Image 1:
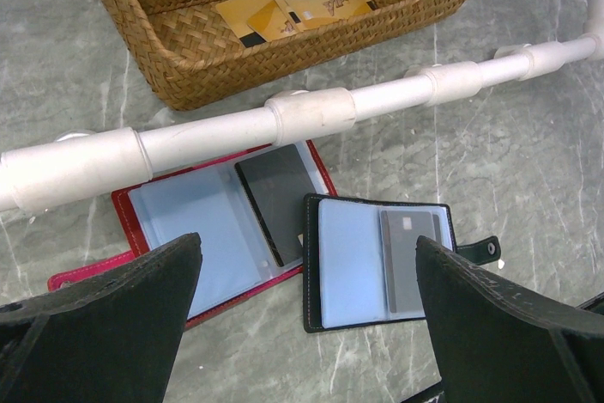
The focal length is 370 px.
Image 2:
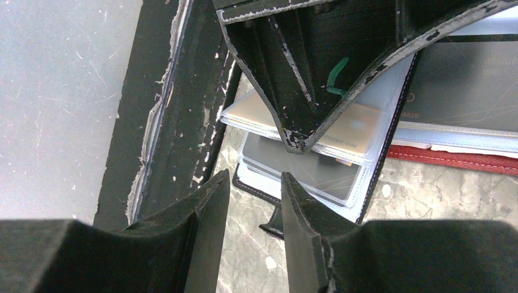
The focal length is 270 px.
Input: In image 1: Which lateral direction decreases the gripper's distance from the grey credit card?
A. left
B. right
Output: B. right
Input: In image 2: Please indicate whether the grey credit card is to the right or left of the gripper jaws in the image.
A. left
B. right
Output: B. right
